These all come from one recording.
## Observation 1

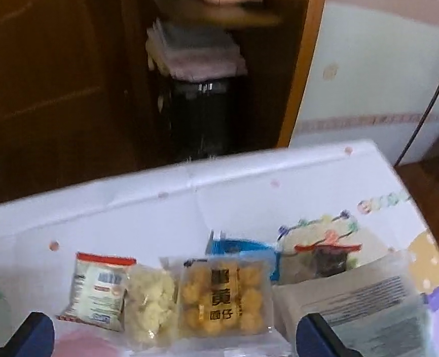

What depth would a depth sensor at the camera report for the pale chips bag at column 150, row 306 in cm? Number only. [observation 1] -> 25.5
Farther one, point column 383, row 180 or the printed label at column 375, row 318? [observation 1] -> point column 383, row 180
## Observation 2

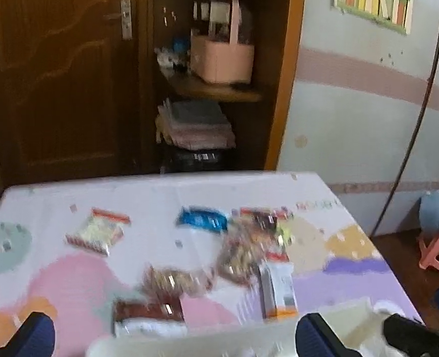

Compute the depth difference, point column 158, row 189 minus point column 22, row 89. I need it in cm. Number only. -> -69.0
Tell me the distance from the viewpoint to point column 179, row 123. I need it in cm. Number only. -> 128.4
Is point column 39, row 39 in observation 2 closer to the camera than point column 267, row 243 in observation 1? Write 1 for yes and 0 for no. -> 0
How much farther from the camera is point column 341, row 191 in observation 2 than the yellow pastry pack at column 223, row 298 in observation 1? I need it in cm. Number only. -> 105.5
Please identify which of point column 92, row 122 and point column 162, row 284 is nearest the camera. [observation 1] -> point column 162, row 284
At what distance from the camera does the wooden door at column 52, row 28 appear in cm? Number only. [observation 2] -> 116.3
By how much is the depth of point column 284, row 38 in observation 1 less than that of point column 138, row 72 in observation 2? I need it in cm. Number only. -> 63.0
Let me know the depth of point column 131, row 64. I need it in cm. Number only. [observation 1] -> 125.4
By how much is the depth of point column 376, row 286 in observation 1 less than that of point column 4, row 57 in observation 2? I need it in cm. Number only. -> 88.1
